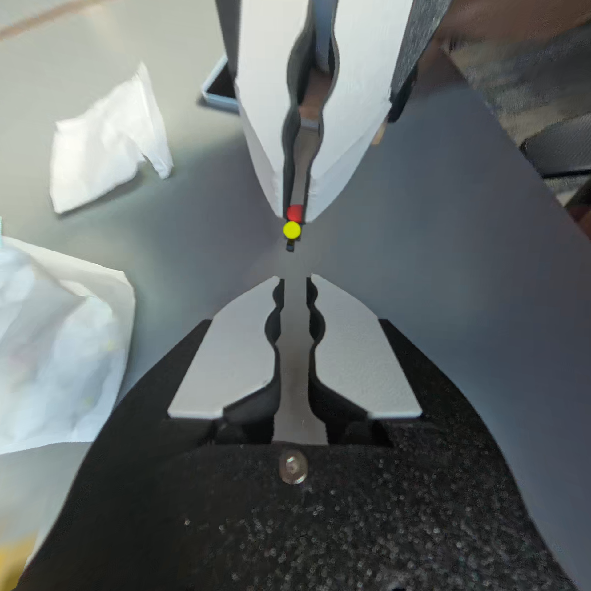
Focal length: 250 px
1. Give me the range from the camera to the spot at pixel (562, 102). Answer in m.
About 1.062 metres from the camera.
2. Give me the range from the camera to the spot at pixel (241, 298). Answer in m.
About 0.106 metres from the camera.
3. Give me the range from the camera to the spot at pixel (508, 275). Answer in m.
About 0.179 metres from the camera.
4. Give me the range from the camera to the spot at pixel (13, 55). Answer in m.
About 0.368 metres from the camera.
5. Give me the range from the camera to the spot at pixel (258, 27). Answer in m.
About 0.096 metres from the camera.
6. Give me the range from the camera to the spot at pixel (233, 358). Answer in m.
About 0.079 metres from the camera.
